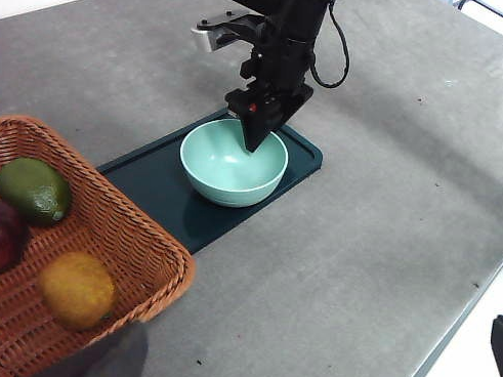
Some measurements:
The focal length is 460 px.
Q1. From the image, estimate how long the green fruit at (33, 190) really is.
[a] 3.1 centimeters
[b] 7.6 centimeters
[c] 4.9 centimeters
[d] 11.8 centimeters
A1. b

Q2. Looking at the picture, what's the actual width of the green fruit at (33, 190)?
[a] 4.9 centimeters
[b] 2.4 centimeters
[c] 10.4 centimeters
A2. a

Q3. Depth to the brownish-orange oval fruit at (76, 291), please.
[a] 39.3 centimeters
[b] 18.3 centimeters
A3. a

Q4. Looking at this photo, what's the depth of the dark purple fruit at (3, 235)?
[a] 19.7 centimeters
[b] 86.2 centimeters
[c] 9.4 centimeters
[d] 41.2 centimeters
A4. d

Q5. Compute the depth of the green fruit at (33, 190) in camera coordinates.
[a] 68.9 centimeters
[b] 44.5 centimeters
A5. b

